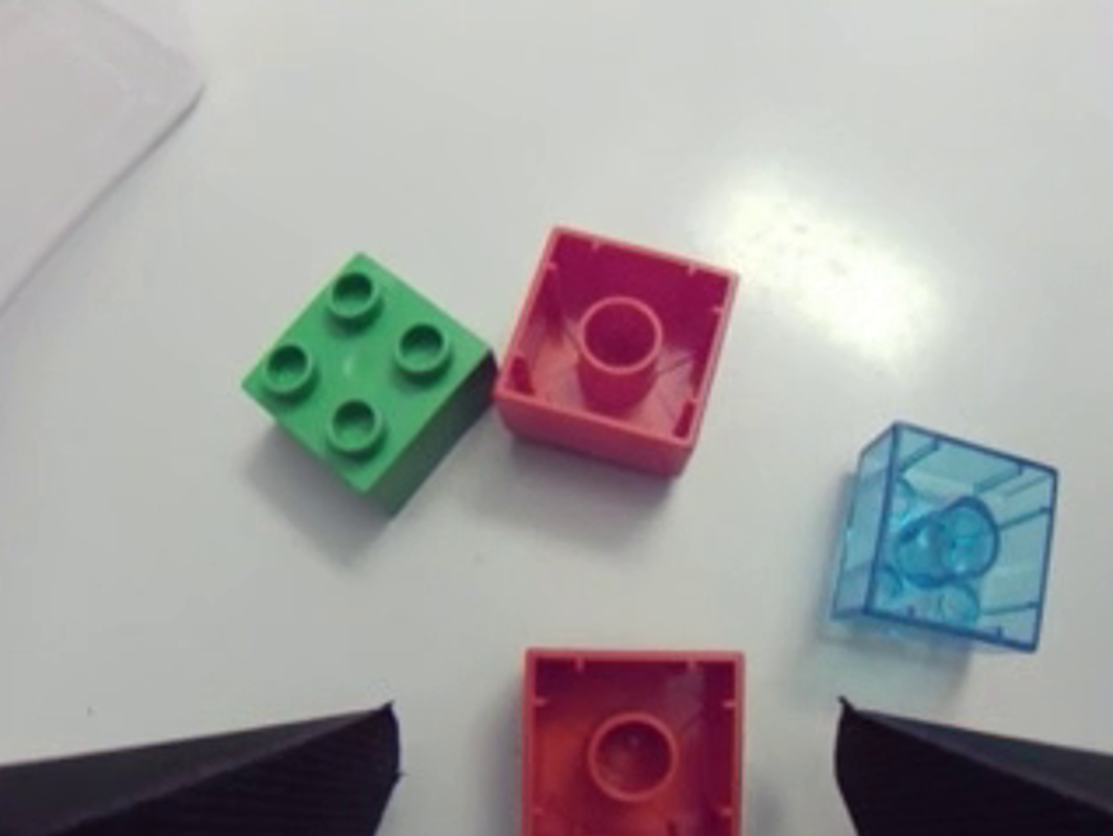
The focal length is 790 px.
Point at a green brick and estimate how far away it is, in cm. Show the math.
Pixel: (372, 383)
Endpoints: (312, 454), (438, 309)
Size in the image = √((438 − 312)² + (454 − 309)²) = 192 px
Real size ≈ 3.1 cm
Distance = focal length × real size / size in the image = 790 × 3.1 / 192 = 12.8 cm
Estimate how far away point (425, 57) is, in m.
0.156
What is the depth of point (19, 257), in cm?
14.4
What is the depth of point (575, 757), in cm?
11.4
